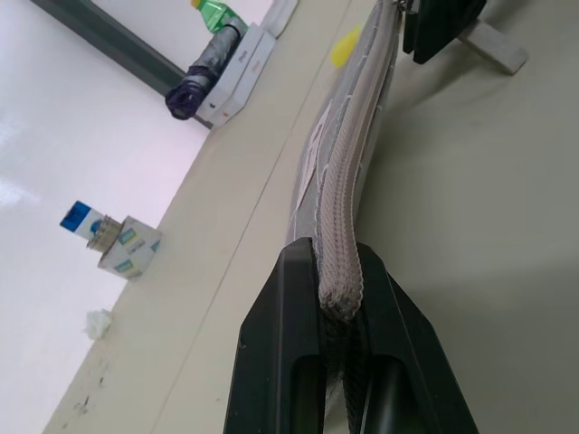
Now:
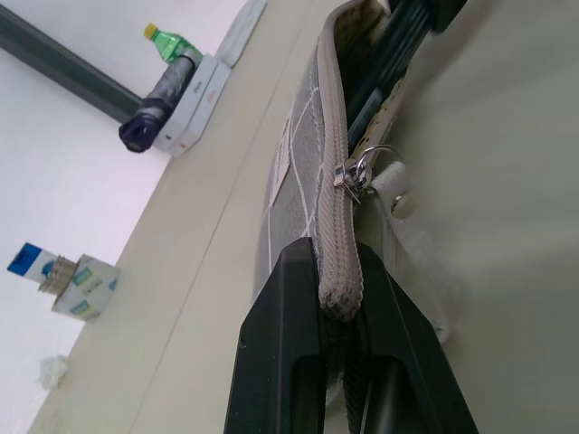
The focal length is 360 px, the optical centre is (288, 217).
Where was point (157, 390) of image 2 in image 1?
[203, 339]
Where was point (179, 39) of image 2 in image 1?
[225, 8]
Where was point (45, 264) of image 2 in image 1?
[94, 222]
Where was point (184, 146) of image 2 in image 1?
[227, 114]
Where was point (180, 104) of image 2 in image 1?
[225, 73]
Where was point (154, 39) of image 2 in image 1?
[200, 8]
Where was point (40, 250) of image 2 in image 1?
[89, 209]
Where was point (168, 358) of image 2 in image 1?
[214, 310]
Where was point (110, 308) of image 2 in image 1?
[152, 269]
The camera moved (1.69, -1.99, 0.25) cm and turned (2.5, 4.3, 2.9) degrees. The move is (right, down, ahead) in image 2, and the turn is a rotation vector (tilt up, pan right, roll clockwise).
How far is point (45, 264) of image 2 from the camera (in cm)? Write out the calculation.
In image 1: (94, 222)
Lens distortion: small
Without the rotation = (94, 222) rotated by (-2.5, -4.3, -2.9) degrees = (58, 249)
Parallax in y = 249 - 264 = -15 px
Pixels from centre = 249 - 217 = 32 px
Depth = (focal length × move down - pixels from centre × move ahead) / parallax = (360 × (-1.99) - 32 × 0.25) / (-15) = (-716.4 - 8) / (-15) = -724.4 / (-15) = 48.3 cm
